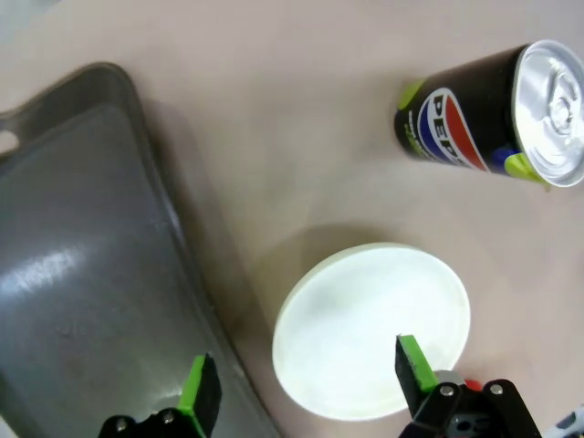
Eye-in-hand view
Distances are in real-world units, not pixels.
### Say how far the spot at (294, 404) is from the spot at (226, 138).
About 199mm

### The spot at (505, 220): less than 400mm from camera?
Yes

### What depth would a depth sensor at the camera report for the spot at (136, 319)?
About 201mm

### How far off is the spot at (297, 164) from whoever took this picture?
About 189mm

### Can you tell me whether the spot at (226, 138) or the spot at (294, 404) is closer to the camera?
The spot at (226, 138)

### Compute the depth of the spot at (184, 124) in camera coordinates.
About 180mm

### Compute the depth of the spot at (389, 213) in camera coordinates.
About 199mm

